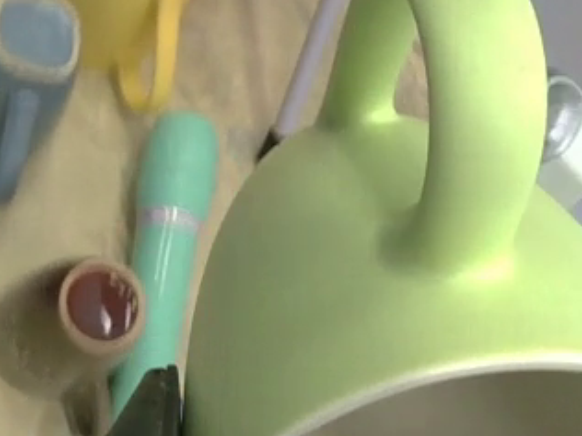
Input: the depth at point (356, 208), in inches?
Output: 4.7 inches.
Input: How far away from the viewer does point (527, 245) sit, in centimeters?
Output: 10.9 centimeters.
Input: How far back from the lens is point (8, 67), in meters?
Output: 0.354 meters.
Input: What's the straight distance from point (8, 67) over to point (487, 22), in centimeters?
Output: 30.5 centimeters.
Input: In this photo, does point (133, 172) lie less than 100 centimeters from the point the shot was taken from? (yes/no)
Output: Yes.
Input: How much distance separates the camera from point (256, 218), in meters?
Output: 0.134 meters.
